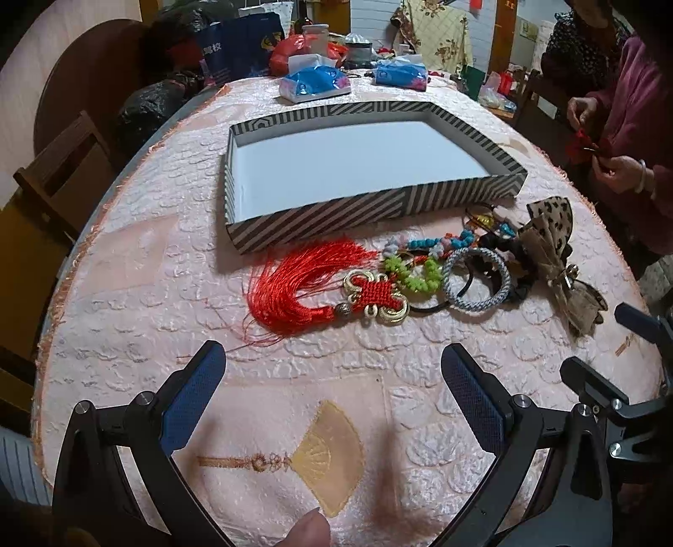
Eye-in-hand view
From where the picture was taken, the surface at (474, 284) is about 18.7 centimetres away.
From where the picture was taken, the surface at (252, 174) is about 27.8 centimetres away.
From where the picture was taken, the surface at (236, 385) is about 14.9 centimetres away.
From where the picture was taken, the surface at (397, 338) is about 16.6 centimetres away.
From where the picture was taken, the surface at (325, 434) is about 13.2 centimetres away.
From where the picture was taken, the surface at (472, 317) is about 17.1 centimetres away.
